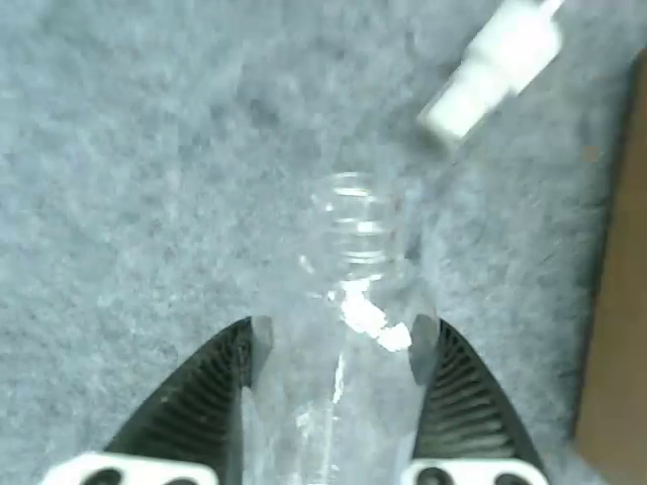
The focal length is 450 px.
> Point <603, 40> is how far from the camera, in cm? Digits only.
15.6
